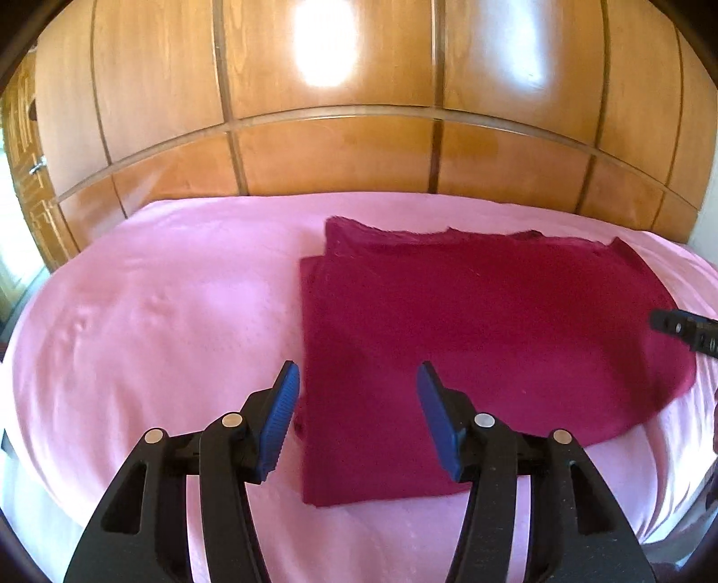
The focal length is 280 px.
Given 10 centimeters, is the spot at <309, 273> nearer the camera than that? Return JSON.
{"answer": false}
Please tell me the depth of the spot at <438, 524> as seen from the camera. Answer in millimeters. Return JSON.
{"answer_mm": 104}
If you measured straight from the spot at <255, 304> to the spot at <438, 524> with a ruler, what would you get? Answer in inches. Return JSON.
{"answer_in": 8.8}
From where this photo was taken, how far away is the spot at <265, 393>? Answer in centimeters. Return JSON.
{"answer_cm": 9.2}
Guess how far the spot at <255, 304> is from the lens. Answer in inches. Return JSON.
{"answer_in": 9.4}
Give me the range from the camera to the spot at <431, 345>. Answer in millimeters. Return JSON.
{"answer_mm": 182}
